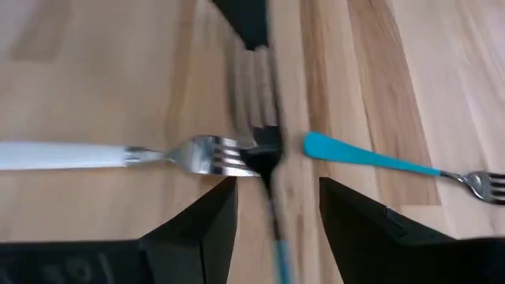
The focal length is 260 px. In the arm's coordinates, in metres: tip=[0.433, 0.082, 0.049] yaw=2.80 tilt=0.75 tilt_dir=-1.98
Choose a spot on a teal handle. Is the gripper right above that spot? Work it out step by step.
Teal handle: pixel (323, 148)
Going straight down, the gripper lands at: (267, 206)
Gap right in the picture ≈ 0.038 m
Gap up in the picture ≈ 0.038 m
Picture right, in the arm's axes = (cos(yaw), sin(yaw)) = (cos(2.80), sin(2.80)) = (-0.942, 0.335)
Picture up, in the arm's axes = (-sin(yaw), cos(yaw)) = (-0.335, -0.942)
Move = gap right * picture right + gap up * picture up = 0.038 * (-0.942, 0.335) + 0.038 * (-0.335, -0.942) = (-0.049, -0.023) m
Target = tip + move = (0.433, 0.082) + (-0.049, -0.023) = (0.384, 0.059) m
Length of the move = sqrt((-0.049)^2 + (-0.023)^2) = 0.054 m
Lined up (within 0.02 m)? 0.054 >= 0.02, so no
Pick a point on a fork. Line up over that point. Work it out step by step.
Fork: pixel (207, 155)
Going straight down, the gripper lands at: (267, 206)
Gap right in the picture ≈ -0.039 m
Gap up in the picture ≈ 0.030 m
Picture right, in the arm's axes = (cos(yaw), sin(yaw)) = (cos(2.80), sin(2.80)) = (-0.942, 0.335)
Picture up, in the arm's axes = (-sin(yaw), cos(yaw)) = (-0.335, -0.942)
Move = gap right * picture right + gap up * picture up = -0.039 * (-0.942, 0.335) + 0.030 * (-0.335, -0.942) = (0.027, -0.041) m
Target = tip + move = (0.433, 0.082) + (0.027, -0.041) = (0.460, 0.041) m
Length of the move = sqrt(0.027^2 + (-0.041)^2) = 0.049 m
Lined up before moving (within 0.02 m)? 0.049 >= 0.02, so no
